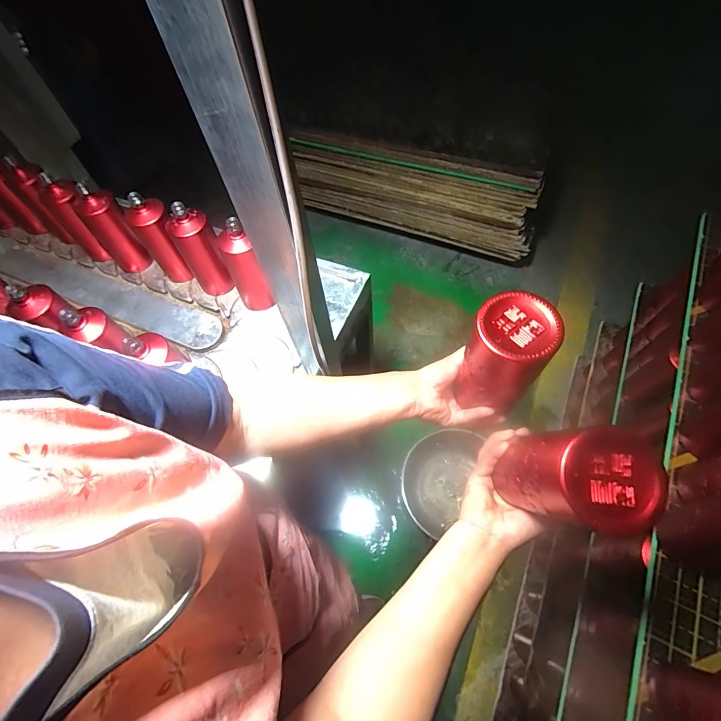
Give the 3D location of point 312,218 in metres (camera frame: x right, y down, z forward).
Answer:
(-0.218, -0.648, 1.785)

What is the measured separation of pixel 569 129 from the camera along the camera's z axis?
1.801 meters

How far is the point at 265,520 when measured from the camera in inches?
17.85

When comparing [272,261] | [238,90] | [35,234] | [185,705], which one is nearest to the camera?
[185,705]

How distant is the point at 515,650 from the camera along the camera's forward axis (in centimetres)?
101.2

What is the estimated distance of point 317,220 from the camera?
5.872 ft

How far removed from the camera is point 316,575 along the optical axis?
0.532 m

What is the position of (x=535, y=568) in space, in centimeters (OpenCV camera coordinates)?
(48.3, 57.3, 108.1)

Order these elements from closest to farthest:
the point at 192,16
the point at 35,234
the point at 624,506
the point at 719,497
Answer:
the point at 192,16, the point at 624,506, the point at 719,497, the point at 35,234

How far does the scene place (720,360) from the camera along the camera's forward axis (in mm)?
609

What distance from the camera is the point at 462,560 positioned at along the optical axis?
389 millimetres

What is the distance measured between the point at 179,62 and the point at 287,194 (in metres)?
0.108

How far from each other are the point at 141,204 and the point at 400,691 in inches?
33.70

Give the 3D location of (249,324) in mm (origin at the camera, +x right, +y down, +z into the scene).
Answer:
(-241, -78, 847)

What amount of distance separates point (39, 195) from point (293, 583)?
3.092ft

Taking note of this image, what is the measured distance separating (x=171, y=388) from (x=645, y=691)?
0.646 metres

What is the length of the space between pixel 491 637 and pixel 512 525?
939 millimetres

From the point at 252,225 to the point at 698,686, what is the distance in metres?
0.678

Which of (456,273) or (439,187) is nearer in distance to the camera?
(439,187)

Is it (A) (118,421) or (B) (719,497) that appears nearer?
(A) (118,421)

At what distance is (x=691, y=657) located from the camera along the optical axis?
0.485 m

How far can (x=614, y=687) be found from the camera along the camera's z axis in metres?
0.625
